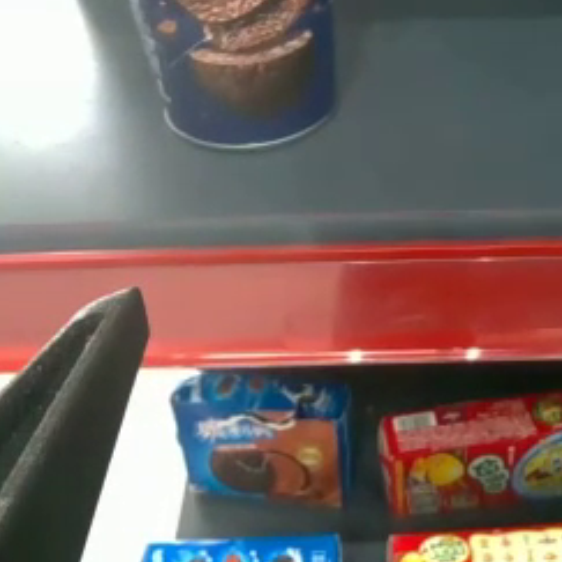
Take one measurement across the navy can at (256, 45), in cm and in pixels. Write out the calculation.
Real size ≈ 6.1 cm
Edges: (146, 45), (331, 45)
Size in pixels = 331 - 146 = 185 px
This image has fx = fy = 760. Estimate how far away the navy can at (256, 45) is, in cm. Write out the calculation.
Distance = focal length × real size / size in pixels = 760 × 6.1 / 185 = 25.1 cm
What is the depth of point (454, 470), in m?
0.574
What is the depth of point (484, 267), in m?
0.236
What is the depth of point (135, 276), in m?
0.237
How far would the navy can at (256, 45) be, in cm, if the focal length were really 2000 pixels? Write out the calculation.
Distance = focal length × real size / size in pixels = 2000 × 6.1 / 185 = 65.9 cm
